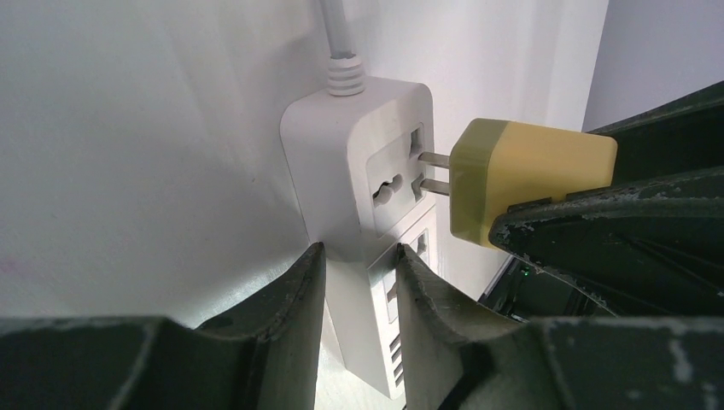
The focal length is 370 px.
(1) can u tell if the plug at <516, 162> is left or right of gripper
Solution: Right
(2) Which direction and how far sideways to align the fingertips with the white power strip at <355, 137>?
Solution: Left by 0.001 m
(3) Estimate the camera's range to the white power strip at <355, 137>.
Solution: 0.108 m
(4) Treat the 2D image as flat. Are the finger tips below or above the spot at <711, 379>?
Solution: Above
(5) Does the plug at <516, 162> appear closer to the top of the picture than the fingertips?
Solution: Yes
